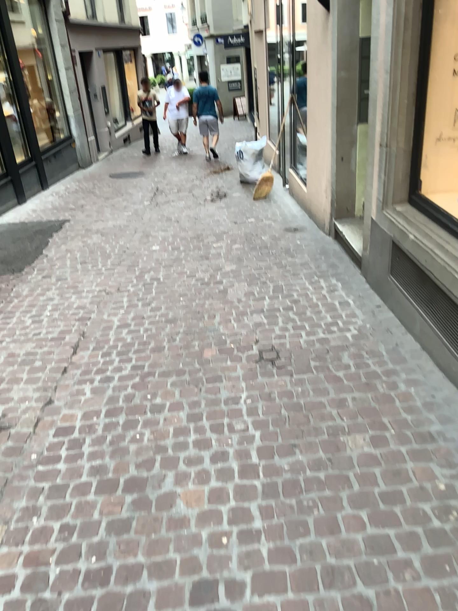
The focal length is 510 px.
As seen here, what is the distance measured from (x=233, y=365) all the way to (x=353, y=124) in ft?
8.86

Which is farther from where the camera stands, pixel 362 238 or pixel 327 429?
pixel 362 238

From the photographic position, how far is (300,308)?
139 inches

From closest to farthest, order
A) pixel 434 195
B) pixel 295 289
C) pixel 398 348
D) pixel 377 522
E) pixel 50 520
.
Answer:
pixel 377 522
pixel 50 520
pixel 398 348
pixel 434 195
pixel 295 289

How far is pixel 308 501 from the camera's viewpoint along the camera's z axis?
1.93 m

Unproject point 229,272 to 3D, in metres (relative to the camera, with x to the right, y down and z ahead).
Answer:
(0.01, -0.23, 4.27)

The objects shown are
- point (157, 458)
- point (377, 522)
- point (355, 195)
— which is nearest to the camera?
point (377, 522)

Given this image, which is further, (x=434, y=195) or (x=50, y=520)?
(x=434, y=195)

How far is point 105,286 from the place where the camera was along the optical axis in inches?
165

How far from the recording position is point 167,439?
7.73 ft

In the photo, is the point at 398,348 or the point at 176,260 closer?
the point at 398,348

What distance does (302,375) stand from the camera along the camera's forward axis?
275cm

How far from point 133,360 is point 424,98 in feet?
7.90

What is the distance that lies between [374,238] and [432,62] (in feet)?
3.73

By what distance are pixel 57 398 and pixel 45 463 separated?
52 cm

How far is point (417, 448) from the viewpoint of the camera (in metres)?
2.12

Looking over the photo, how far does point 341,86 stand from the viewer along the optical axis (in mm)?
4418

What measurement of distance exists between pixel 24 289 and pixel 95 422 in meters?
2.19

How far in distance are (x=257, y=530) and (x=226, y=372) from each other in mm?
1111

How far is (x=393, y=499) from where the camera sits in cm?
189

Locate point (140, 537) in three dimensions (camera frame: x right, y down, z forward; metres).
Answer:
(-0.32, 0.87, 1.86)

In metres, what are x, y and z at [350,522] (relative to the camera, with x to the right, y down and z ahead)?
(0.44, 0.80, 1.81)

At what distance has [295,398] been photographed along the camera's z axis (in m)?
2.56
